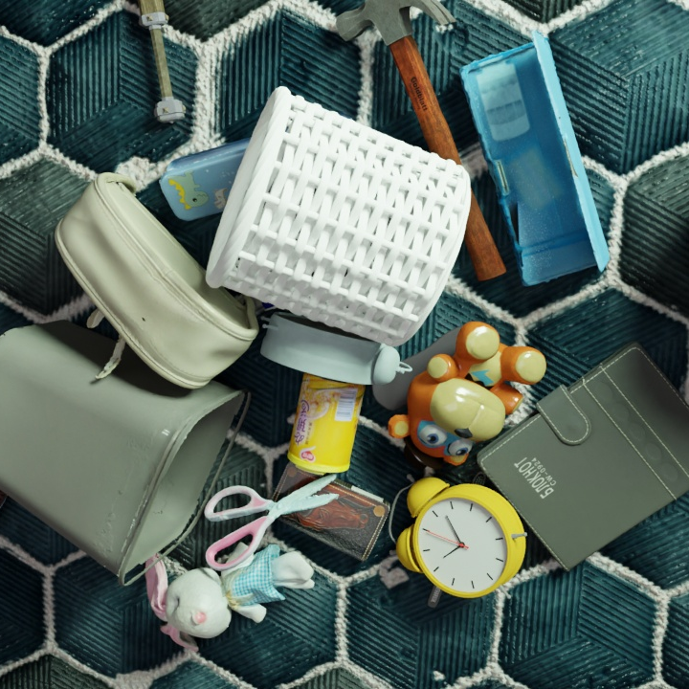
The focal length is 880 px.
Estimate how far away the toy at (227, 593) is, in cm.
95.9
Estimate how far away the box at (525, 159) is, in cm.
83.9
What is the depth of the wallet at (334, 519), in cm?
97.0
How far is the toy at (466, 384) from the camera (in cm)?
89.2
